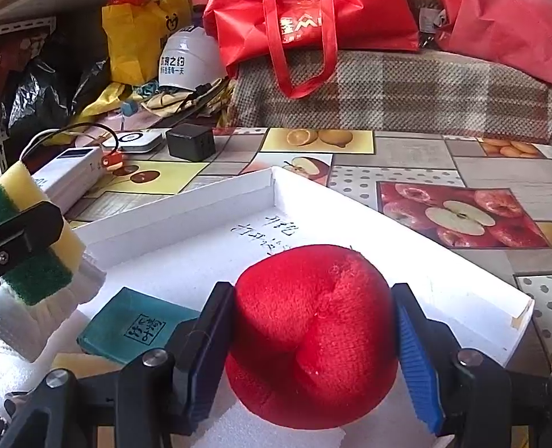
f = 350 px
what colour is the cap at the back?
white
Less than 1000 millimetres between the lens and point (x=348, y=51)? Yes or no?
Yes
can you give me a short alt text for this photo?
a robot gripper holds something round and soft over a white box on a patterned table.
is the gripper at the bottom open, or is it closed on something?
it's closed around a soft red object.
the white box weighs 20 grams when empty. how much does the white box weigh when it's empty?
20 grams
So how far away from us is the red plush ball at (x=315, y=332) in this picture? Reply in plain English.
Roughly 99 millimetres.
